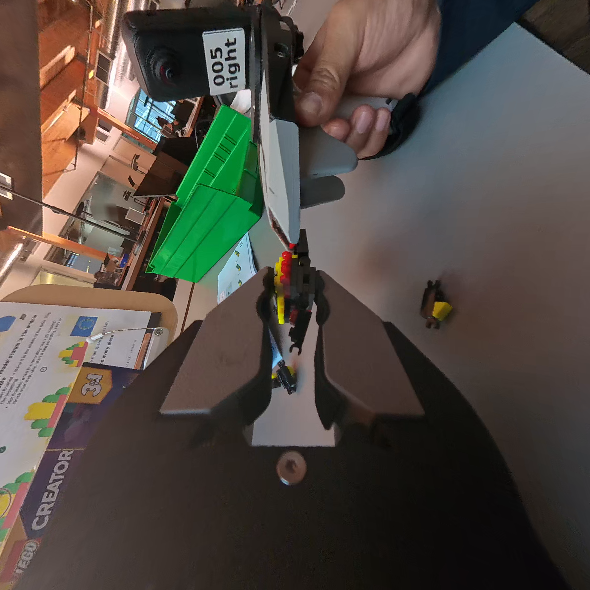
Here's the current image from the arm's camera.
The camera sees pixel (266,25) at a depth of 0.135 m.
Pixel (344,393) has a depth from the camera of 0.068 m.
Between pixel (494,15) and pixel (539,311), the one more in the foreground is pixel (539,311).
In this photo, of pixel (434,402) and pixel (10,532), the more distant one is pixel (10,532).
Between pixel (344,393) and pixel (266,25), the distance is 0.188 m.
